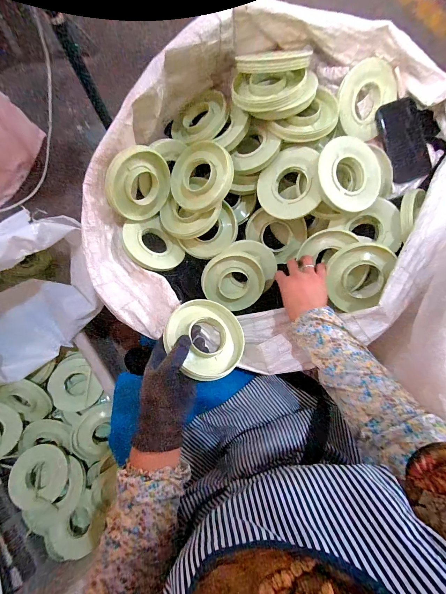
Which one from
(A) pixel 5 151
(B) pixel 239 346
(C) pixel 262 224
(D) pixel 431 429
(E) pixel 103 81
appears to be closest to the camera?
(D) pixel 431 429

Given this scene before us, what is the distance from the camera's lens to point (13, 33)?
3.810 feet

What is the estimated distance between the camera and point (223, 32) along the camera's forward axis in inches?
17.65

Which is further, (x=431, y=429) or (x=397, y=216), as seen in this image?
(x=397, y=216)

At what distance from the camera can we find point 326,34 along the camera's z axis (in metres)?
0.46

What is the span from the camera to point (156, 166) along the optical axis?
0.52 meters

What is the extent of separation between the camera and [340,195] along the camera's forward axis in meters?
0.46

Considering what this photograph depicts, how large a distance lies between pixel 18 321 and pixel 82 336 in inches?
6.26

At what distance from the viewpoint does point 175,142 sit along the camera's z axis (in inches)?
19.80

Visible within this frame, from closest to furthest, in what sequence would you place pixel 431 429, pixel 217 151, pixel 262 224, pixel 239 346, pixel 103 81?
pixel 431 429
pixel 239 346
pixel 217 151
pixel 262 224
pixel 103 81

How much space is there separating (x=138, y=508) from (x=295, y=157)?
59.4cm

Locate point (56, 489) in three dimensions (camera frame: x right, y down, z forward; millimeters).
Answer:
(-389, 452, 618)

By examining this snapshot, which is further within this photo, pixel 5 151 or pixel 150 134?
pixel 5 151

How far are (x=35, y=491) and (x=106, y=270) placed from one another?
554mm

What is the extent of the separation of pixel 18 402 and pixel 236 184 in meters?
0.73

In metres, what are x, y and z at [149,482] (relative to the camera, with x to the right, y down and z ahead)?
(-0.087, 0.219, 0.312)

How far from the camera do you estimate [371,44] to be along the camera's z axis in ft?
1.59

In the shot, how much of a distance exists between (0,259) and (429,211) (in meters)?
0.76

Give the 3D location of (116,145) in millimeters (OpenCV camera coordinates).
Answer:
(-177, -251, 437)

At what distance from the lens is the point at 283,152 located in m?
0.51

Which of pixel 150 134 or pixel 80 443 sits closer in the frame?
pixel 150 134

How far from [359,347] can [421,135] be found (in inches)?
18.42

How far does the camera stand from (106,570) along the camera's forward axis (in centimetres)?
28.4
